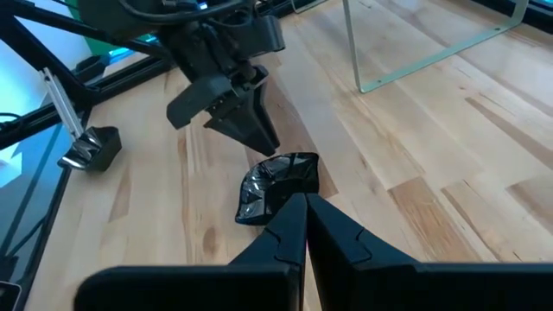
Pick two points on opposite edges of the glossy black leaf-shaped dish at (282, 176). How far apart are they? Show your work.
Physical span: about 10.0 cm
Edge pixels: (238, 208), (318, 159)
Span in pixels = sqrt((318 - 238)^2 + (208 - 159)^2) = 94 px
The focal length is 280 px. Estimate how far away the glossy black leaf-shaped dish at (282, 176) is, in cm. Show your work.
Depth = focal length * physical span / span in pixels = 280 * 10.0 / 94 = 29.8 cm
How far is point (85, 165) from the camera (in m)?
0.44
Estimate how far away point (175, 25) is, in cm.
26.0
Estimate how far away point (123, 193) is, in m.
0.41
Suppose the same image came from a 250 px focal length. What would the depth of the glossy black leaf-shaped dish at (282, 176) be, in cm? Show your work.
Depth = focal length * physical span / span in pixels = 250 * 10.0 / 94 = 26.6 cm
